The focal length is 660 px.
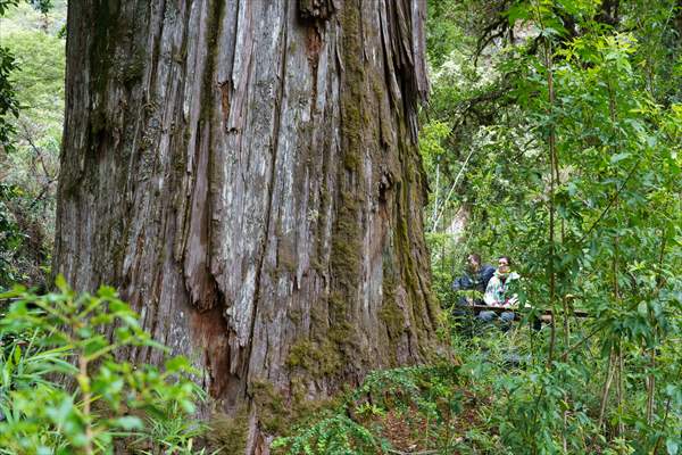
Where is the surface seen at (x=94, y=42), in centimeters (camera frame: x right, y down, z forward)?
(-125, -94, 338)

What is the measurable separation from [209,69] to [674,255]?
2142mm

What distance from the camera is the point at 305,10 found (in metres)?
3.23

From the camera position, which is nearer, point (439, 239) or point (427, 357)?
point (427, 357)

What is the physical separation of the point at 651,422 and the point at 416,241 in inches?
63.7

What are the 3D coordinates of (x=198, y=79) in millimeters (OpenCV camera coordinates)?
(-653, -679, 3041)

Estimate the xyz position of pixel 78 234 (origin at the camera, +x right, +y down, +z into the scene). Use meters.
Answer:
(-1.31, 0.04, 3.33)

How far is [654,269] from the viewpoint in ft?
8.39

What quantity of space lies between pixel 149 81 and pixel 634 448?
2585mm

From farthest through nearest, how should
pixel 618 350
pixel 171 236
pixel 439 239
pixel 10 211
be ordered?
pixel 10 211 > pixel 439 239 > pixel 171 236 > pixel 618 350

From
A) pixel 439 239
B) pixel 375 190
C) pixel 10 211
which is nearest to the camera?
pixel 375 190

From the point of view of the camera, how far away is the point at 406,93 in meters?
3.85

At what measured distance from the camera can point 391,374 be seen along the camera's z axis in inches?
116

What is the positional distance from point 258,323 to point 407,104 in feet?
5.30

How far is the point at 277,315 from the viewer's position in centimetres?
310

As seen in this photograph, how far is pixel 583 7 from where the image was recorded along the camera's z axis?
9.03 feet

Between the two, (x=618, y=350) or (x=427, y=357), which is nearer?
(x=618, y=350)

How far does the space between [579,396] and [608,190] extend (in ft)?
3.36

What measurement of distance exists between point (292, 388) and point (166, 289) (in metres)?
0.74

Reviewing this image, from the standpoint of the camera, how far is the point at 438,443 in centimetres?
308

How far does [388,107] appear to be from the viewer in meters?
3.64

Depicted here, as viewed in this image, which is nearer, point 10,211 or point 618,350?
point 618,350

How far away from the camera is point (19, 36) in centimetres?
1884
